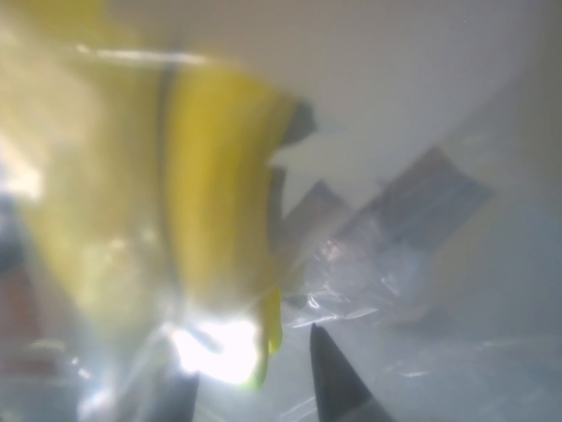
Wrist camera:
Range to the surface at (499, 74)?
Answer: 8.7 centimeters
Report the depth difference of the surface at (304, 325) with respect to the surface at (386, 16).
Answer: 7.0 centimeters
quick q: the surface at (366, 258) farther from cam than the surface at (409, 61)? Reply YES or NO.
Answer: YES
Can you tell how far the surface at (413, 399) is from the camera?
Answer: 14.8 centimeters
